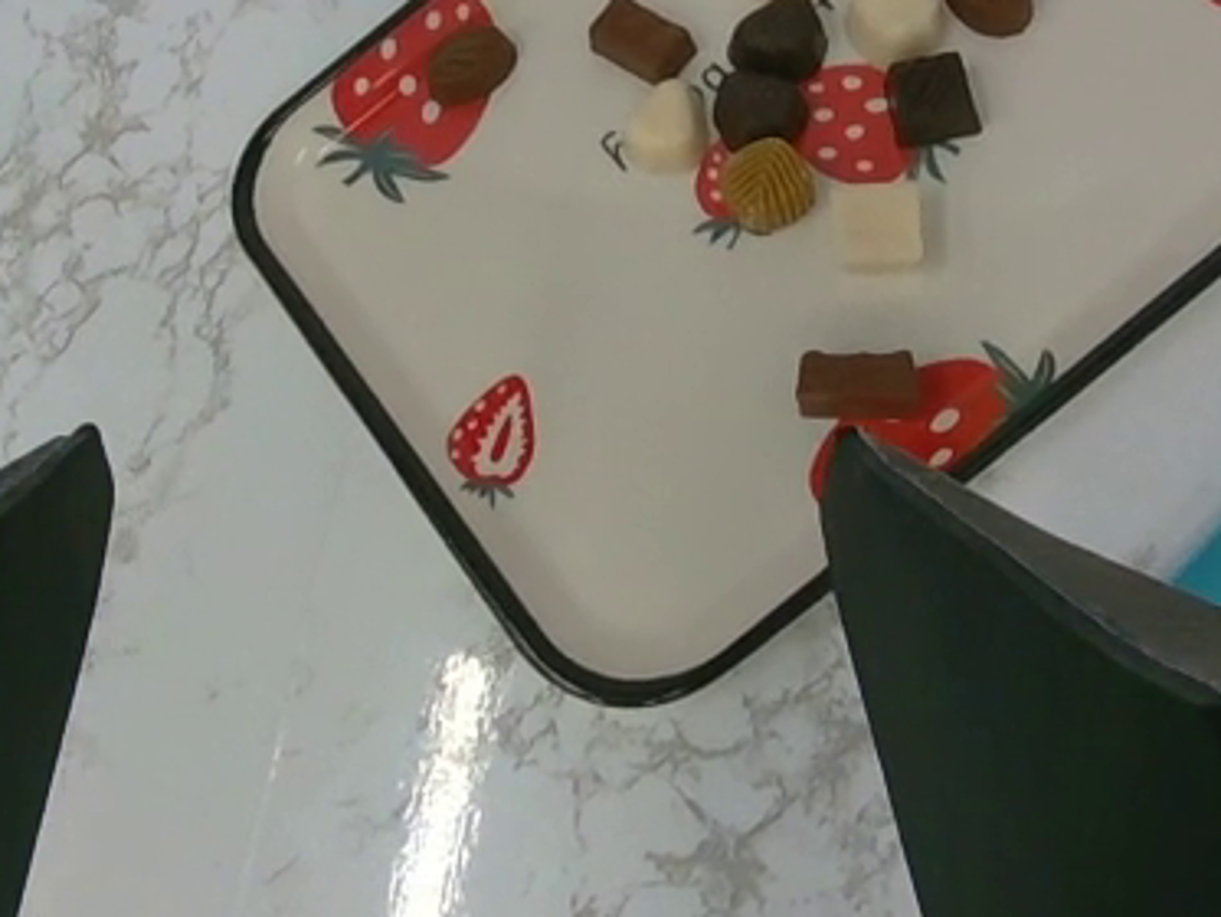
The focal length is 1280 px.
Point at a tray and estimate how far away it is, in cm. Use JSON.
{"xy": [558, 338], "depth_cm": 43.8}
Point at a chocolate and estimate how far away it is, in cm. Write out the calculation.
Pixel: (630, 34)
Edge pixels: (599, 17), (682, 65)
Size in the image = sqrt((682 - 599)^2 + (65 - 17)^2) = 96 px
Actual size ≈ 3.5 cm
Depth = focal length * actual size / size in the image = 1280 * 3.5 / 96 = 46.7 cm
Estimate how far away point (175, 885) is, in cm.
41.4
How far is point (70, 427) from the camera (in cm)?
49.2
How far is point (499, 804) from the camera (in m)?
0.392
